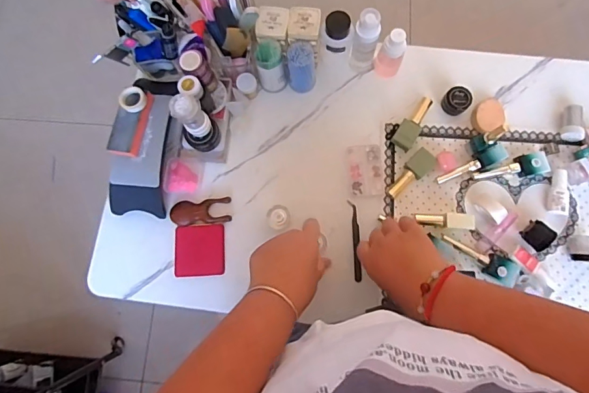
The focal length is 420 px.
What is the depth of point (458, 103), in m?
0.634
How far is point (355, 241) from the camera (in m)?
0.607
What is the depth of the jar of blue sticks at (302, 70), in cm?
64.6
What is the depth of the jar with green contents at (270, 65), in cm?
64.2
